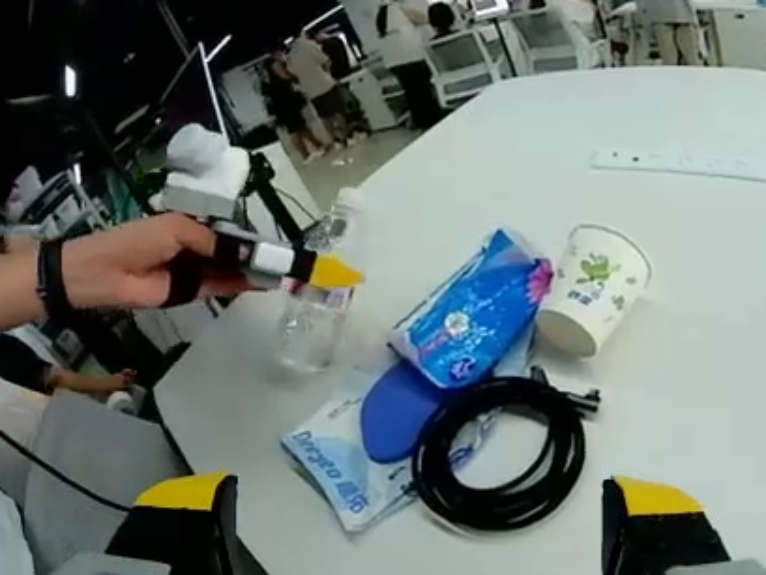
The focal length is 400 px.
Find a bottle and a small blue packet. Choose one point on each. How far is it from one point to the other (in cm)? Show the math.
Bottle: pixel (313, 317), depth ≈ 34.4 cm
Small blue packet: pixel (469, 323), depth ≈ 30.9 cm
Offset across the image ≈ 13.2 cm
Depth offset = 34.4 - 30.9 = 3.5 cm
Total distance = √(offset across the image² + depth offset²) = √(13.2² + 3.5²) = 13.7 cm
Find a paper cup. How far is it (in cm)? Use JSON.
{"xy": [605, 270], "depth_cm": 25.3}
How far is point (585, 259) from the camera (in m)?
0.263
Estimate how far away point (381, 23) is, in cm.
271.4
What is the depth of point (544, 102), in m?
0.754
